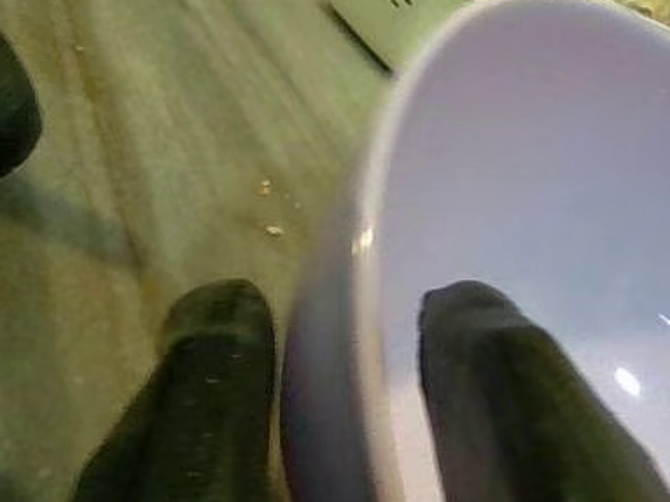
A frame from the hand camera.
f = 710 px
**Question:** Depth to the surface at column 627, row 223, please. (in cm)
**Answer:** Estimated at 17.3 centimetres.

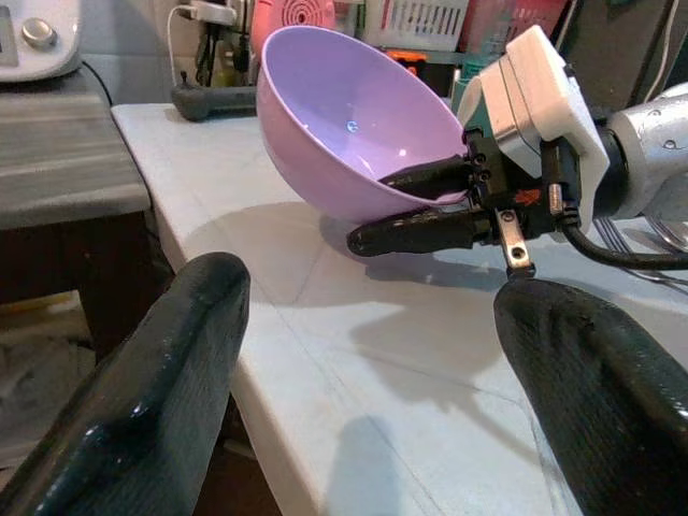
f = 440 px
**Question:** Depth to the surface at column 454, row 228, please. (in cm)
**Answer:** Estimated at 21.9 centimetres.

